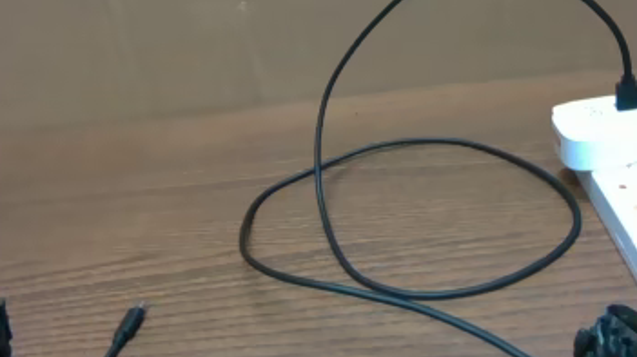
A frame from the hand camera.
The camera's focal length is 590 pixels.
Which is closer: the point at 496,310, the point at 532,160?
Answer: point at 496,310
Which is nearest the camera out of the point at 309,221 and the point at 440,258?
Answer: point at 440,258
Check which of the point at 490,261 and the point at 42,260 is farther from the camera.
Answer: point at 42,260
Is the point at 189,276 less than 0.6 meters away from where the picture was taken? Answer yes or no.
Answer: yes
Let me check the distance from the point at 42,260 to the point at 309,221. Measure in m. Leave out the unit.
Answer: 0.214
